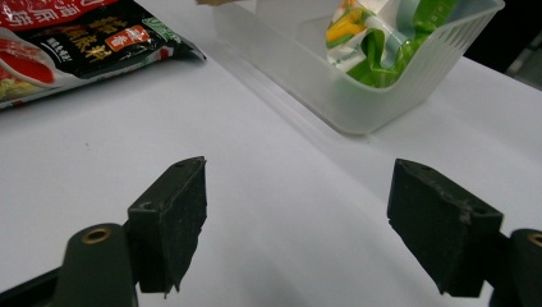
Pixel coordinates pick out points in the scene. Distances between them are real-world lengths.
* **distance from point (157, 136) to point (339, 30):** 15 centimeters
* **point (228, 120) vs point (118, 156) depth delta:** 4 centimeters
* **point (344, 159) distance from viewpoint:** 21 centimeters
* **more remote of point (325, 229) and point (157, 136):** point (157, 136)
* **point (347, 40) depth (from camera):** 19 centimeters
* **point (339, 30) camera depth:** 20 centimeters
